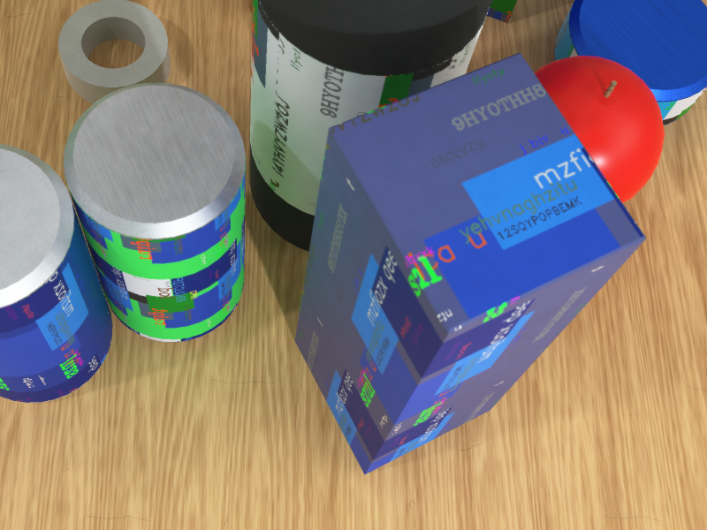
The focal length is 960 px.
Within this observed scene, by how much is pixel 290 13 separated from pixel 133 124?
0.075 m

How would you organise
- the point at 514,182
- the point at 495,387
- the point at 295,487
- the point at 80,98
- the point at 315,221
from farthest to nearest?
1. the point at 80,98
2. the point at 295,487
3. the point at 495,387
4. the point at 315,221
5. the point at 514,182

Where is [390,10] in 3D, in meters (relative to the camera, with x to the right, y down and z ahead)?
(0.012, -0.080, 0.302)

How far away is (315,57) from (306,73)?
1.2 cm

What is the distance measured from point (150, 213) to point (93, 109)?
0.158 feet

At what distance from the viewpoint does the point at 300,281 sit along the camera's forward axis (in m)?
0.469

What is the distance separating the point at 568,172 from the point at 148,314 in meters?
0.206

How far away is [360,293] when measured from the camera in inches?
12.65

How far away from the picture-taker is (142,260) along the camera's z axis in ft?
1.177

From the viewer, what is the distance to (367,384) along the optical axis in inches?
14.27

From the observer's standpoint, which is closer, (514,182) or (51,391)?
(514,182)

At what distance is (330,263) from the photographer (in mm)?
341

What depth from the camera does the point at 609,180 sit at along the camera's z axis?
1.467ft

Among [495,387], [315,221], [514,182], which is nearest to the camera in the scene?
[514,182]

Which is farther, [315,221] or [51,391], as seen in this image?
[51,391]

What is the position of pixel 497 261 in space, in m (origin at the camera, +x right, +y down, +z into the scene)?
(0.040, -0.001, 0.269)

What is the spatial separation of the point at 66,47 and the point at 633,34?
0.965 feet

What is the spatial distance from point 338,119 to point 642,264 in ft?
0.686

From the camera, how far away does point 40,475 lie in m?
0.419

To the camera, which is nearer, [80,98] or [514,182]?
[514,182]

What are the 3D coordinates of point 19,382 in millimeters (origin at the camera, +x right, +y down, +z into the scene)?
(-139, 49, 398)

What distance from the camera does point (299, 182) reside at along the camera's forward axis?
1.369 feet

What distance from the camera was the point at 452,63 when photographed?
0.347 metres
